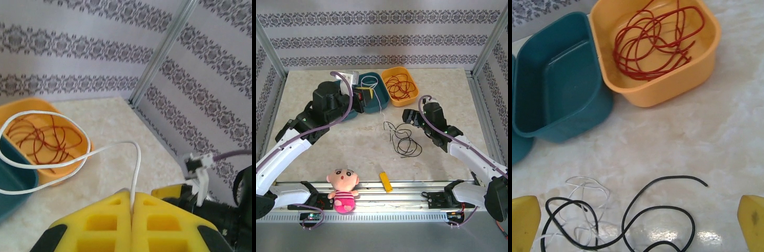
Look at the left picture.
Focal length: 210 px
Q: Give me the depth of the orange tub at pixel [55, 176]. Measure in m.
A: 0.440
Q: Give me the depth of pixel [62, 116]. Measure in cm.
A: 57.4
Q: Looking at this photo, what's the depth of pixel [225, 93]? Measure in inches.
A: 26.4
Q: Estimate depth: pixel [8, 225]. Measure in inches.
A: 15.7
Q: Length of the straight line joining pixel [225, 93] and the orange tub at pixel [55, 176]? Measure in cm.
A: 57.3
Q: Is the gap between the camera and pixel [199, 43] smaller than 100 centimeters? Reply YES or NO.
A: YES
